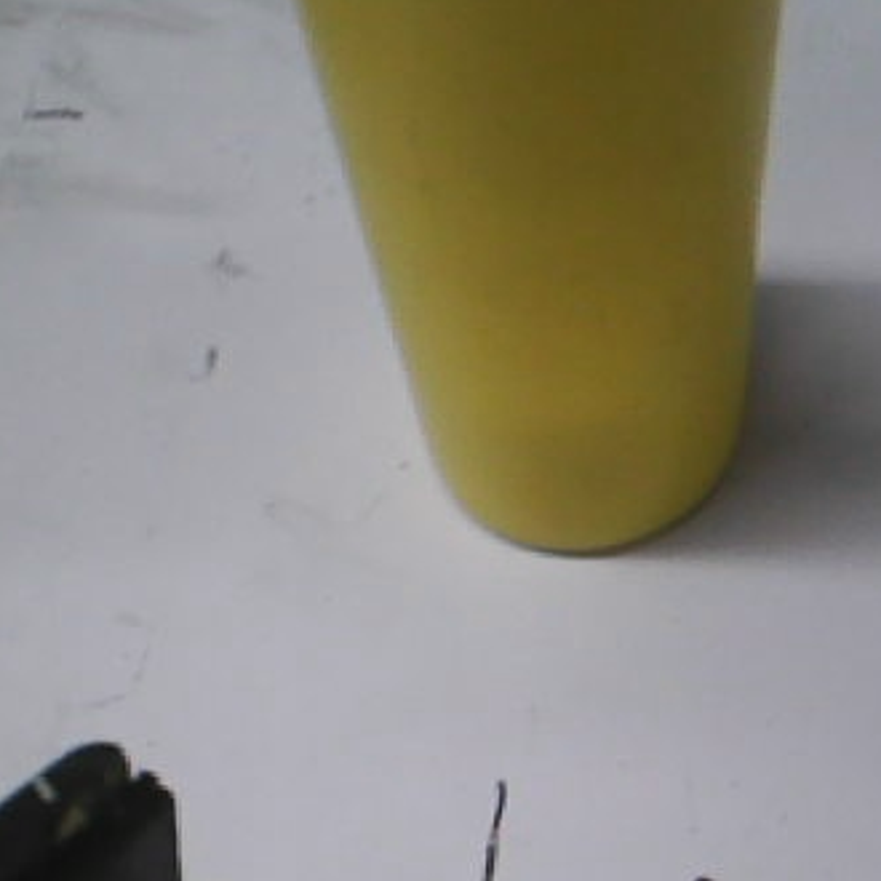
remaining TCP advance to the cup (centimetres)?
approximately 5.0 cm

Compute the lateral displacement of the cup from the center of the fingertips. (in centimetres)
left 0.6 cm

How big a vertical shift, in the gripper's own frame, aims the gripper at the cup (centimetres)?
up 6.5 cm

